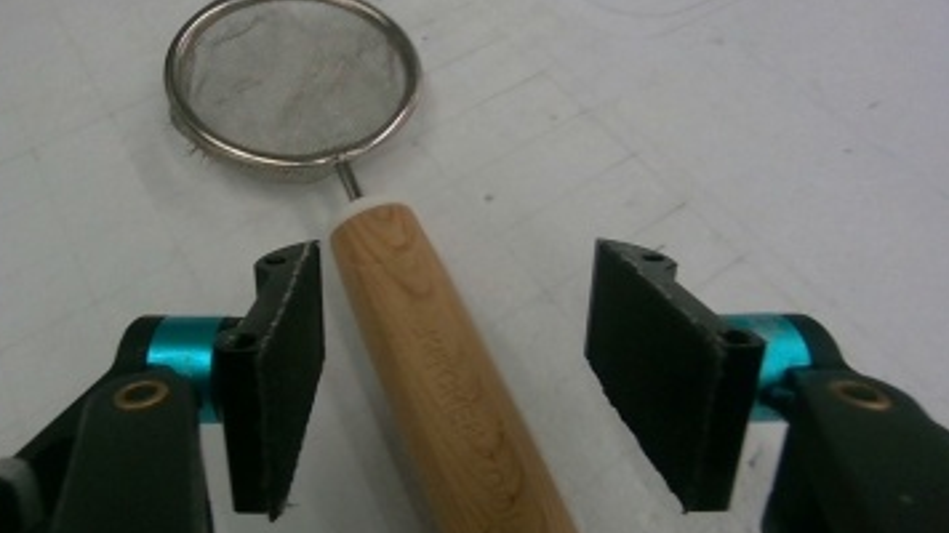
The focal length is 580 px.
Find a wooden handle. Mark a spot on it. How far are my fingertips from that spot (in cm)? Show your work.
Where the fingertips would meet: at (442, 297), depth ≈ 11.2 cm
Wooden handle: at (505, 523), depth ≈ 10.1 cm
Ahead = object depth − fingertip depth = 10.1 − 11.2 = -1.1 cm
Right of the fingertips ≈ 1.0 cm
Down from the fingertips ≈ 3.9 cm
Total distance = √(ahead² + right² + down²) = √((-1.1)² + 1.0² + 3.9²) = 4.2 cm
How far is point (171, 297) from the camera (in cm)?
14.4
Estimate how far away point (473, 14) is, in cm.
19.1
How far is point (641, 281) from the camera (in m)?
0.085
